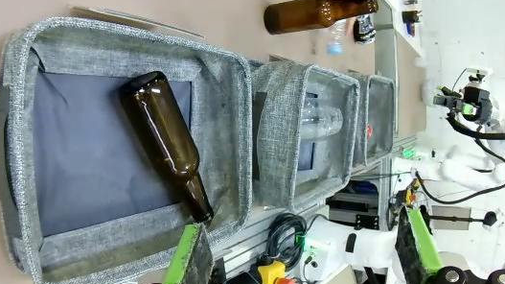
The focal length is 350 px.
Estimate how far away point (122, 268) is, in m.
0.299
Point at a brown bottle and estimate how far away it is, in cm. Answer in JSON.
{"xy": [167, 143], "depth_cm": 37.3}
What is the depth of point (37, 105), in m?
0.289
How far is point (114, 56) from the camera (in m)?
0.342
